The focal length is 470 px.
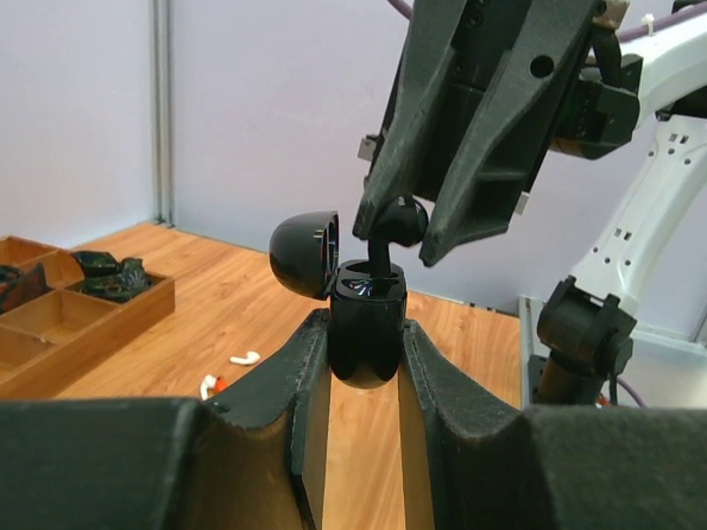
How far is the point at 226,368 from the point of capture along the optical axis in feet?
1.708

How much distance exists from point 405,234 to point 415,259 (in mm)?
733

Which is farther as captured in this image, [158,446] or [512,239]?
[512,239]

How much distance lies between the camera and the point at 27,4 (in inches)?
24.57

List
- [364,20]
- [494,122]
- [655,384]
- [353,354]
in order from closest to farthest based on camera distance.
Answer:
1. [353,354]
2. [494,122]
3. [655,384]
4. [364,20]

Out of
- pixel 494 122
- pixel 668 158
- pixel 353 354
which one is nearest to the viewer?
pixel 353 354

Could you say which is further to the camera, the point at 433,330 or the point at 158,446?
the point at 433,330

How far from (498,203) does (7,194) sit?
0.732m

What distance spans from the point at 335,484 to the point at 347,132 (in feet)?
1.945

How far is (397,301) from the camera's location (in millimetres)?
117

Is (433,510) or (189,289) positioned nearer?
(433,510)

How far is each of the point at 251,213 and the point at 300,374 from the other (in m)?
0.865

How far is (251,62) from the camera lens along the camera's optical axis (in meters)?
0.825

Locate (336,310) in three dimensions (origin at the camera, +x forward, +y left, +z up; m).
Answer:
(0.118, 0.004, -0.012)

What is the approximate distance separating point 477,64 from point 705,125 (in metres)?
0.371

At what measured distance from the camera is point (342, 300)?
0.116 metres

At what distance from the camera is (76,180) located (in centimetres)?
76.9

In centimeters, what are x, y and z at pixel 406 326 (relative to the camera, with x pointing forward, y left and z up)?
(13.0, -1.5, -1.7)

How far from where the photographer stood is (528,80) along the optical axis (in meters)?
0.152

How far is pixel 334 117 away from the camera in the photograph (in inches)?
31.94

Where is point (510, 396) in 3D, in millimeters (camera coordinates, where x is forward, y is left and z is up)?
(543, -186, -156)

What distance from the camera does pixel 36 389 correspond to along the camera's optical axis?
42.3 cm

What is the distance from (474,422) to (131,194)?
3.122 feet
